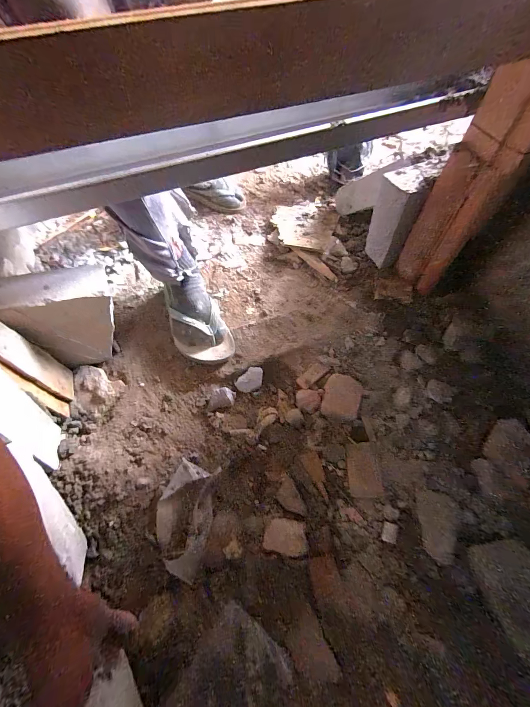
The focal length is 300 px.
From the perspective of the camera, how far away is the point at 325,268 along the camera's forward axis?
2.434 feet

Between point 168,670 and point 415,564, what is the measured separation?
384 mm

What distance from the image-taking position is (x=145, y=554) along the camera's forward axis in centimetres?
47.1

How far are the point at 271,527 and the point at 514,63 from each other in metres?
0.751

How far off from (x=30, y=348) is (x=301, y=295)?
548 millimetres

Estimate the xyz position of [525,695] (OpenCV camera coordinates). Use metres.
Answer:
(0.314, 0.413, 0.364)

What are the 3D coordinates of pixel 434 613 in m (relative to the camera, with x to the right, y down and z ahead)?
(0.241, 0.369, 0.428)

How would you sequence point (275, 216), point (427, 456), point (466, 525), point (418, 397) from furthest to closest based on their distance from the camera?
1. point (275, 216)
2. point (418, 397)
3. point (427, 456)
4. point (466, 525)

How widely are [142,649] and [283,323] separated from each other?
0.589 metres

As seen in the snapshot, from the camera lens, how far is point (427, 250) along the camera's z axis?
613mm

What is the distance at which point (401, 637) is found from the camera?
42.3 centimetres

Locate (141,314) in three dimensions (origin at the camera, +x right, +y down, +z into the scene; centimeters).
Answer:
(-28.6, -9.0, 69.7)

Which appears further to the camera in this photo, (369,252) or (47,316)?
(369,252)

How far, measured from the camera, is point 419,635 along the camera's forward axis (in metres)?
0.419

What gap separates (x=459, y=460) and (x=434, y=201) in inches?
18.62

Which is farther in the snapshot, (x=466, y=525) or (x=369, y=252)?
(x=369, y=252)

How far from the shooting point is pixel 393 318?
67.1 centimetres

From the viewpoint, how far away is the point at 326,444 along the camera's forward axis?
572mm

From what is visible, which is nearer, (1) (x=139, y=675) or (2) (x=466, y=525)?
(1) (x=139, y=675)

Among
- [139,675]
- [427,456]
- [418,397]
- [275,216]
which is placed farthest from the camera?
[275,216]

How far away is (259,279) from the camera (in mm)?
765

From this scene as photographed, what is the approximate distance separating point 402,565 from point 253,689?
26.6cm

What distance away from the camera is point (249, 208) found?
0.917 meters
